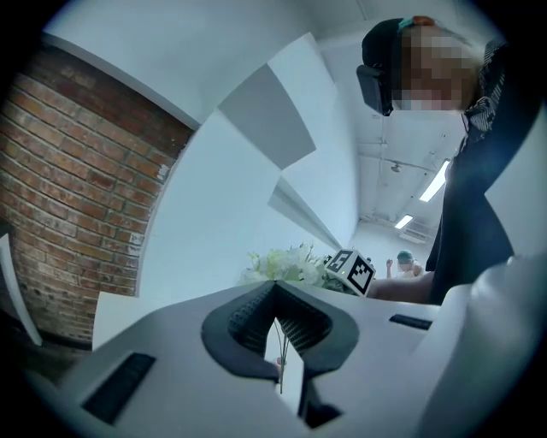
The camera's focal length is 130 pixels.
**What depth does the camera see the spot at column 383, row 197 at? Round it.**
Roughly 284 centimetres from the viewpoint.

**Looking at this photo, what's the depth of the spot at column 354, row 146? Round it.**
Roughly 176 centimetres.

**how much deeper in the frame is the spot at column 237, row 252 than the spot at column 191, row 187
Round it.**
The gap is 21 centimetres.

